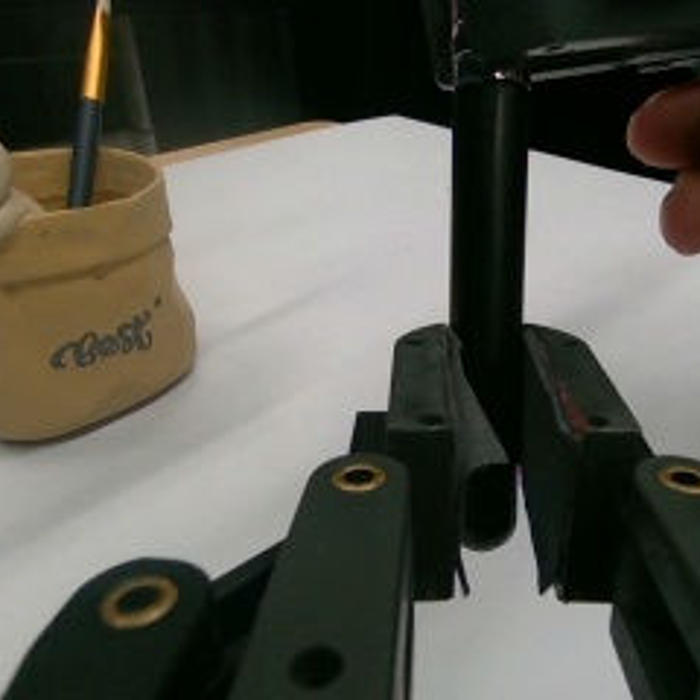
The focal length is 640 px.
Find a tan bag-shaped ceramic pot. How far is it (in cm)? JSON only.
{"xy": [65, 322], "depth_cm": 19.4}
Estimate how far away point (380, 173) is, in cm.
46.9
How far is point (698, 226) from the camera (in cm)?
12.9
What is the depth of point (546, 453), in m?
0.08
